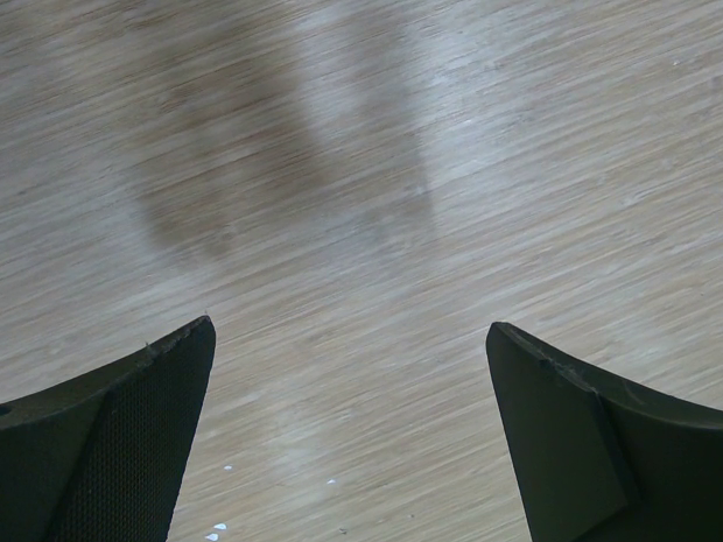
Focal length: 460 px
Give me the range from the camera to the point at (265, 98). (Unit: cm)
~14.2 centimeters
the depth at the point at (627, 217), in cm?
~20.5 centimeters
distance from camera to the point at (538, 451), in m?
~0.109 meters
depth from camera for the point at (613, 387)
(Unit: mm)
~90 millimeters
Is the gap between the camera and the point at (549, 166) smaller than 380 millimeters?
yes
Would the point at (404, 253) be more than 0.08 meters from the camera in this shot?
yes
